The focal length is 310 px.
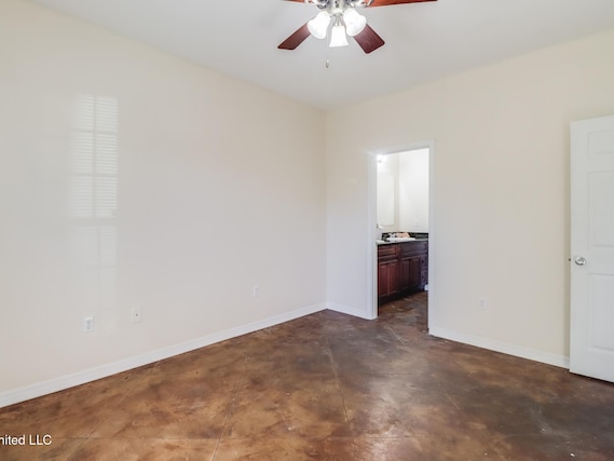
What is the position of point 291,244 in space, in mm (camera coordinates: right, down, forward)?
(-199, 181, 3978)

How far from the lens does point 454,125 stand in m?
3.26

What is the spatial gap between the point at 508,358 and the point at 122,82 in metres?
4.18

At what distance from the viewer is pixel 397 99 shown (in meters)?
3.67

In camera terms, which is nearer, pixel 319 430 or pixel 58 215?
pixel 319 430

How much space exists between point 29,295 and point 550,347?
4192 millimetres

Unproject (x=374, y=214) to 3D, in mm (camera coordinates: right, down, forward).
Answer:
(890, -214, 4066)

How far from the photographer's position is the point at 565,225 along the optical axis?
2.68 m

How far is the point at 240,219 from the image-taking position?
3.39m

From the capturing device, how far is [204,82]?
3.07m

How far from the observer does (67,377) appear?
2.30 meters

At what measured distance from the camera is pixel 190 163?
298 cm

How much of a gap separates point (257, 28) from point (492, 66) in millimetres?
2253

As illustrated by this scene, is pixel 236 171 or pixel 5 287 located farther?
pixel 236 171

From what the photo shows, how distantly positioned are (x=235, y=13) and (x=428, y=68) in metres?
1.92

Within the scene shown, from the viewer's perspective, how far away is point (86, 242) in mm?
2378

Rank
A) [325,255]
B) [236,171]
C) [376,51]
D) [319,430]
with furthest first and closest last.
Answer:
1. [325,255]
2. [236,171]
3. [376,51]
4. [319,430]

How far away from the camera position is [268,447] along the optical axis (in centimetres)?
170

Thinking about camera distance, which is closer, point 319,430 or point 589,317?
point 319,430

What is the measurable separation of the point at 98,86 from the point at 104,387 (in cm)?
235

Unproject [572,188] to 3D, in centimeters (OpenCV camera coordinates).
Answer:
(215, -34, 253)

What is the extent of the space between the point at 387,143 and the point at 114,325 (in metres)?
3.42

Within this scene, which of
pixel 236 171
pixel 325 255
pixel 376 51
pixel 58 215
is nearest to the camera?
pixel 58 215
